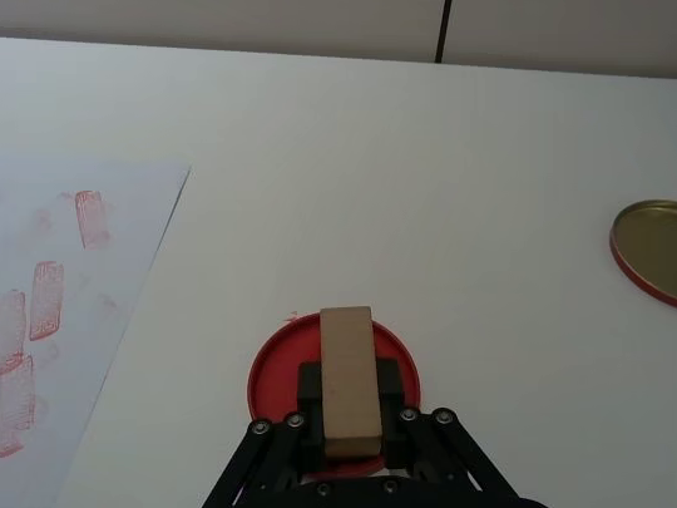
Question: What's the as-the-crow-flies distance from the surface at [544, 57] to the surface at [342, 195]? [millimeters] Answer in a sentence.
Answer: The actual distance between the surface at [544, 57] and the surface at [342, 195] is close to 190mm.

Question: Tell me how much more distant the surface at [84, 31] is than the white table @ [314, 139]. [millimeters] Answer in a sentence.
Answer: Taking the white table @ [314, 139] as the reference, the surface at [84, 31] is farther away by 74mm.

Question: Locate the gold round lid and estimate the distance from the camera (millimeters).
Answer: [675, 240], 233mm

Question: Please determine how far apart the surface at [280, 447] and the surface at [366, 164] are. [millimeters] Answer in a sentence.
Answer: The segment joining the surface at [280, 447] and the surface at [366, 164] has a length of 165mm.

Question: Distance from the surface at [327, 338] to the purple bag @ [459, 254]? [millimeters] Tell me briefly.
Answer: The camera can't see the purple bag from here.

Question: In three-dimensional space, how far apart are the surface at [310, 464] and the stamp @ [350, 380]? [millimeters] Answer in a sentence.
Answer: The distance separating the surface at [310, 464] and the stamp @ [350, 380] is roughly 29mm.

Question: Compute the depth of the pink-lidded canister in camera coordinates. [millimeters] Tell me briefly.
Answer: I don't see a pink-lidded canister.

